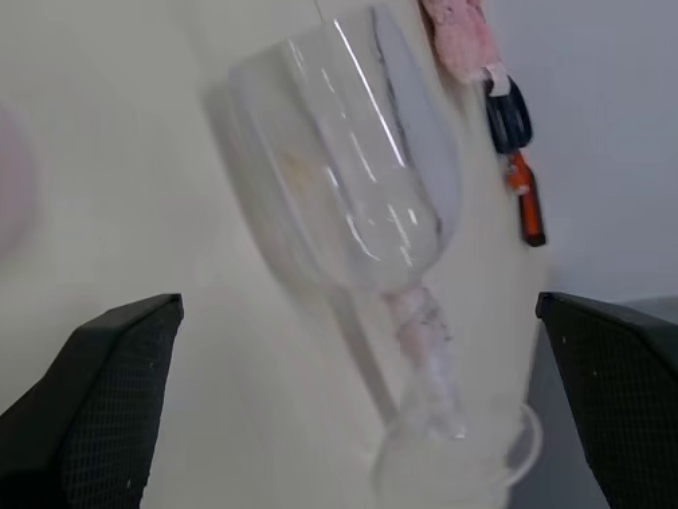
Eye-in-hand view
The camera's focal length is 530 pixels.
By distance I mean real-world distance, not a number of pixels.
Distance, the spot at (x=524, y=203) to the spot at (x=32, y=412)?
642 millimetres
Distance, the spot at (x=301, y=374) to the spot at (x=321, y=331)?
23 millimetres
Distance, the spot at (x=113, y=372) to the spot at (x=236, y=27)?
167 millimetres
